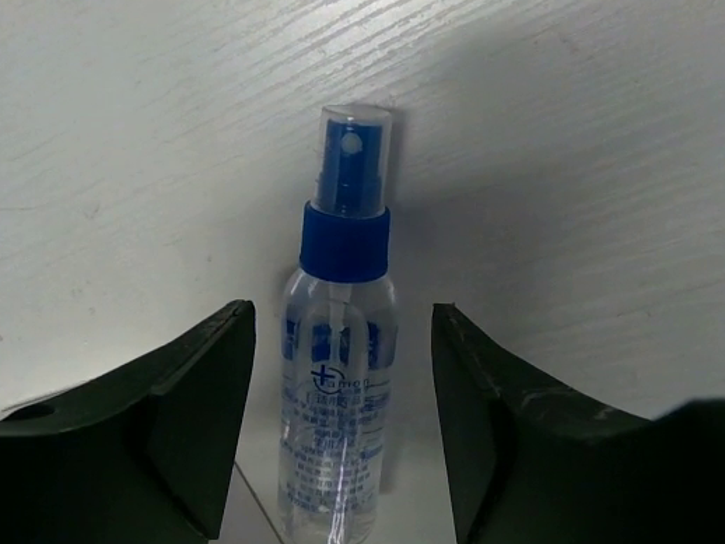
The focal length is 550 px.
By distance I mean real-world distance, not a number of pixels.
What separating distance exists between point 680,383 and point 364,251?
0.333ft

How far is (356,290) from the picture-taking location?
139 millimetres

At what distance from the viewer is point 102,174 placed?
167mm

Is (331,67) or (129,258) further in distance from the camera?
(129,258)

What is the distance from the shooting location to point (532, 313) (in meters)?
0.159

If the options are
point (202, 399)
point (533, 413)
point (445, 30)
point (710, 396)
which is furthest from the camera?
point (710, 396)

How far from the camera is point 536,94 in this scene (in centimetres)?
13.5

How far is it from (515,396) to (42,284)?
0.558ft

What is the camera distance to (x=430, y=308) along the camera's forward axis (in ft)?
0.538

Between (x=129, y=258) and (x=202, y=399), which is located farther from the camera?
(x=129, y=258)

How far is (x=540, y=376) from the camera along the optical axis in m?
0.093

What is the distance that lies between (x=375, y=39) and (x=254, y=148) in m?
0.045

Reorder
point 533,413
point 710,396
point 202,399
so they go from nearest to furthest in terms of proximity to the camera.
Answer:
point 533,413, point 202,399, point 710,396

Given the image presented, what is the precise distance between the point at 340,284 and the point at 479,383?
57 mm

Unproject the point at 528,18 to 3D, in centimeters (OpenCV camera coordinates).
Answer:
(4.0, -6.1, 12.9)

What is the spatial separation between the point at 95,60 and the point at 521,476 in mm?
154

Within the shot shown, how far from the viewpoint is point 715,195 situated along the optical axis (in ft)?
0.449

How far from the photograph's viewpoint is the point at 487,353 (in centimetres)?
10.5

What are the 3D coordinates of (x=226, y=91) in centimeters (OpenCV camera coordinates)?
(-3.8, -5.0, 15.0)

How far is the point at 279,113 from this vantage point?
0.490ft

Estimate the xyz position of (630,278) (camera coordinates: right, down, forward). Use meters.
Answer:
(0.073, 0.002, 0.149)

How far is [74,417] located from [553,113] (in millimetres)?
122

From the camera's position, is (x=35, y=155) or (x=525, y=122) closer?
(x=525, y=122)
